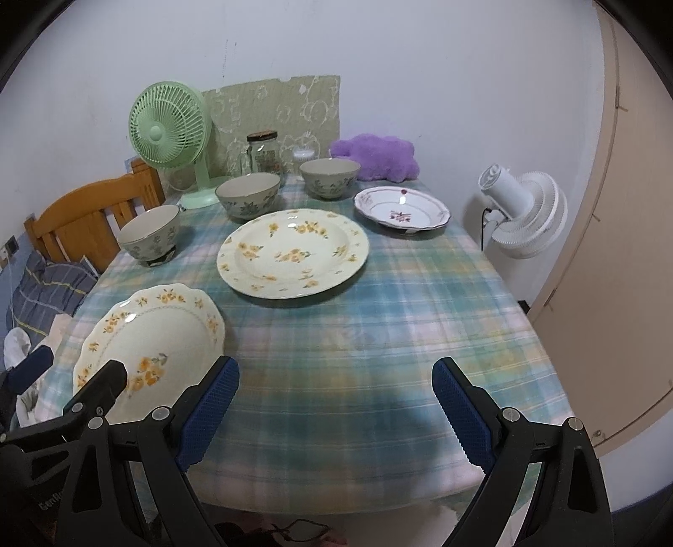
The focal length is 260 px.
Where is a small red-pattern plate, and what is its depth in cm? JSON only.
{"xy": [402, 211], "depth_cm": 47.0}
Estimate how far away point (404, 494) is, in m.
0.149
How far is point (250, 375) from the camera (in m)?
0.232
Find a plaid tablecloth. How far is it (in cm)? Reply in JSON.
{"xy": [379, 320], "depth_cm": 28.3}
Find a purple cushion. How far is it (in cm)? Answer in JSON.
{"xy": [374, 156], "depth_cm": 56.3}
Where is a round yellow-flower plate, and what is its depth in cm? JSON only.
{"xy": [292, 253], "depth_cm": 37.0}
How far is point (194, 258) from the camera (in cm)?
37.5
